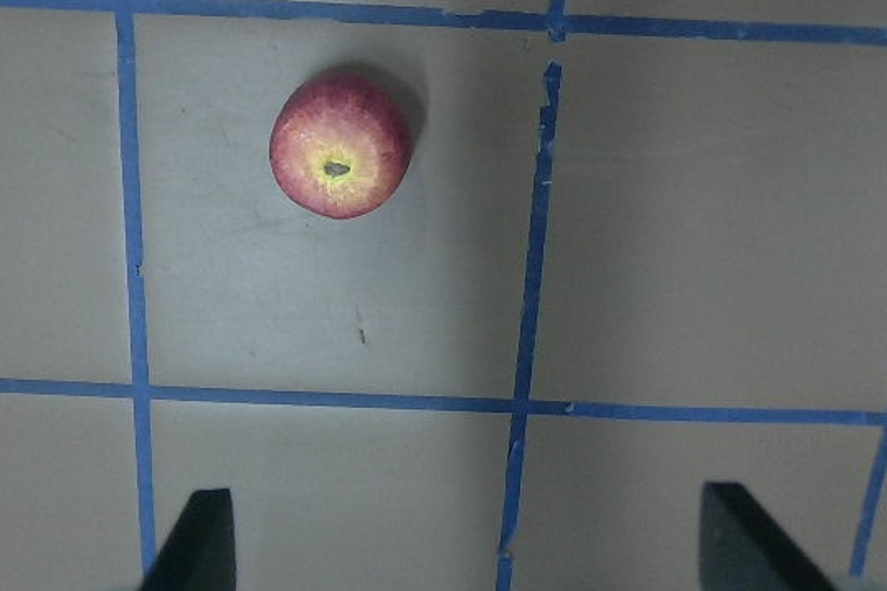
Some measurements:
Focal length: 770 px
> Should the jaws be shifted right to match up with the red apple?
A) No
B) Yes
A
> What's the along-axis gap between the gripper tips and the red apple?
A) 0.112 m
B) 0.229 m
B
